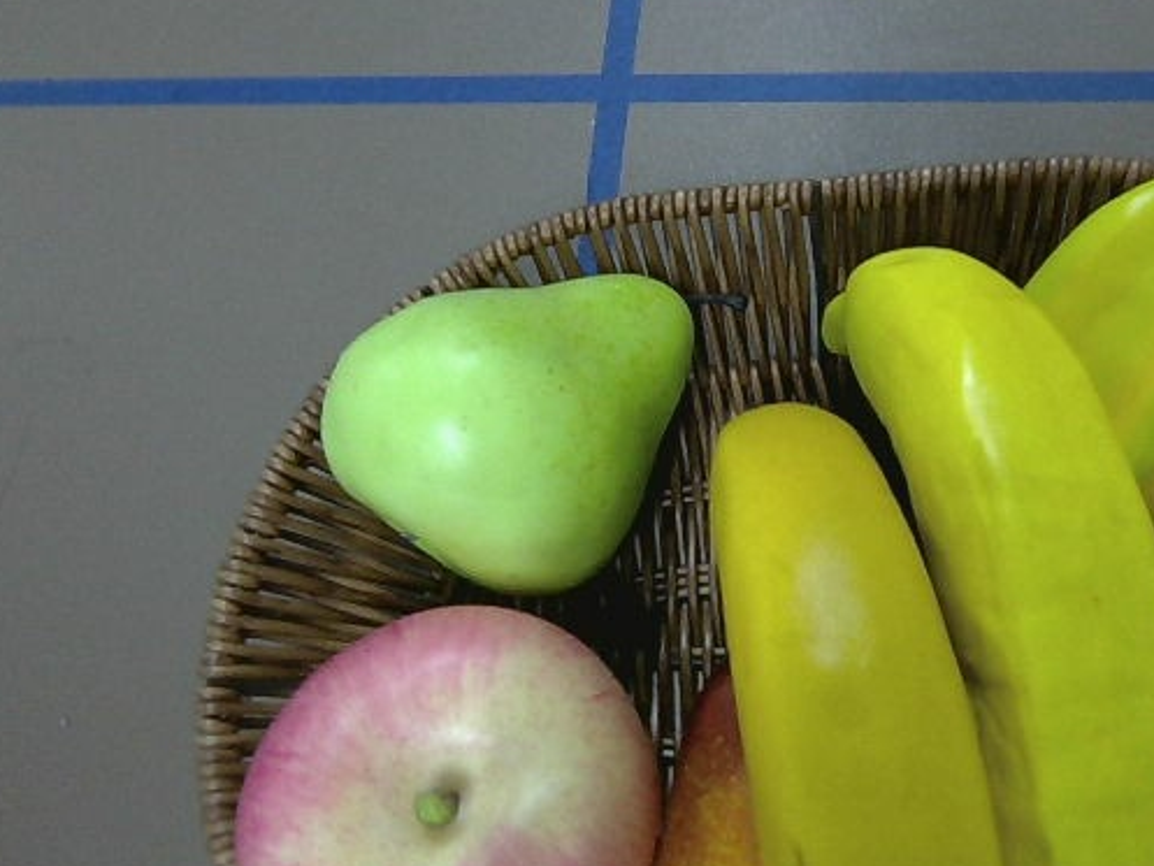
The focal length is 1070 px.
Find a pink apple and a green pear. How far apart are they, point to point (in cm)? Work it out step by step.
Pink apple: pixel (451, 802), depth ≈ 20.1 cm
Green pear: pixel (498, 419), depth ≈ 22.1 cm
Difference across the image ≈ 7.3 cm
Depth difference = 22.1 − 20.1 = 2.0 cm
Total distance = √(difference across the image² + depth difference²) = √(7.3² + 2.0²) = 7.6 cm
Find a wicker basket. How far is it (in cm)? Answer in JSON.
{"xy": [312, 574], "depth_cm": 26.9}
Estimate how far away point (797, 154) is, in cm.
32.0
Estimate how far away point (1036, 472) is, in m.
0.185
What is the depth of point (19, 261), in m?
0.341
